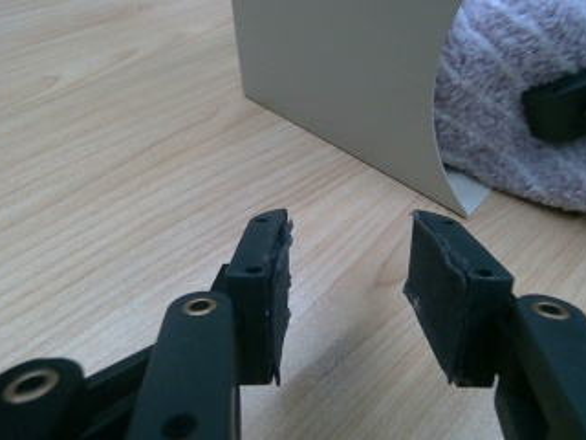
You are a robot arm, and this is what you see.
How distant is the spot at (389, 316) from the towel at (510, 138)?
Around 8.8 cm

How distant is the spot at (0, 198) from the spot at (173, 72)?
Around 11.7 cm

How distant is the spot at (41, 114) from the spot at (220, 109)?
Around 9.3 cm

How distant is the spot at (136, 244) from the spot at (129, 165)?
Around 4.8 cm

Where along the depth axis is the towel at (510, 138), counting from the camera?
Around 15.5 cm

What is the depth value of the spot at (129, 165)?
Around 18.7 cm

